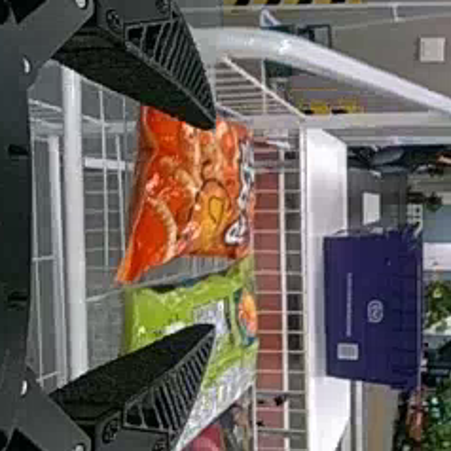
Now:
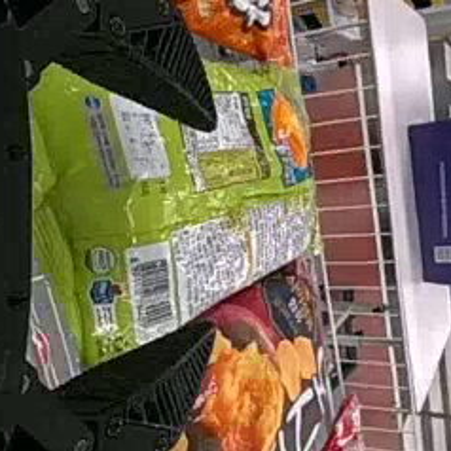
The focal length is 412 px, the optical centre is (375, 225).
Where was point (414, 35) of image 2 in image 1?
[335, 159]
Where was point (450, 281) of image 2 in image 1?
[350, 376]
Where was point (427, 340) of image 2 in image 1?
[326, 429]
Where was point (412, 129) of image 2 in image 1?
[327, 240]
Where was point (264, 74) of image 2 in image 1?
[236, 274]
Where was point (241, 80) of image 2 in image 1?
[224, 287]
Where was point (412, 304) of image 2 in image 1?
[314, 397]
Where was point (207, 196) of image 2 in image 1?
hidden
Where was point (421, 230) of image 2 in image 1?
[328, 326]
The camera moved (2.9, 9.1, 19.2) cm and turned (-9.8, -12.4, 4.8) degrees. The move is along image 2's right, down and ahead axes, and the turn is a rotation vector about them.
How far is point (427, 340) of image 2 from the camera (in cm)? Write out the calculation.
In image 1: (326, 429)
Lens distortion: small
With the camera's turn undone = (326, 429) rotated by (9.8, 12.4, -4.8) degrees = (429, 347)
Disparity in y = 347 - 340 = 7 px, too small to triangulate
Depth by eye ≈ 130.6 cm
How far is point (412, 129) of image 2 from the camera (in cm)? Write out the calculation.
In image 1: (327, 240)
Lens distortion: small
With the camera's turn undone = (327, 240) rotated by (9.8, 12.4, -4.8) degrees = (415, 169)
Disparity in y = 169 - 129 = 40 px
Pixels from centre = 169 - 225 = -56 px
Depth = (focal length × move down - pixels from centre × move ahead) / disparity = (412 × 9.1 - (-56) × 19.2) / 40 = (3749.2 - (-1075.2)) / 40 = 4824.4 / 40 = 120.6 cm
